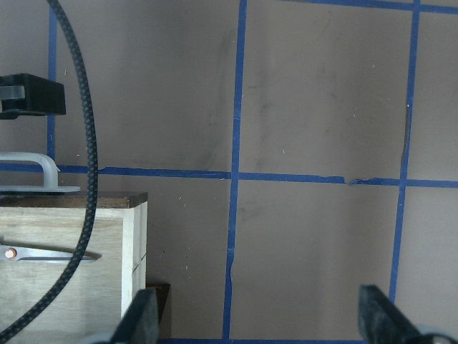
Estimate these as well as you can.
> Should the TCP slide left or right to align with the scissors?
left
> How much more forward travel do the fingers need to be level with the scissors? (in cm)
approx. 15.1 centimeters
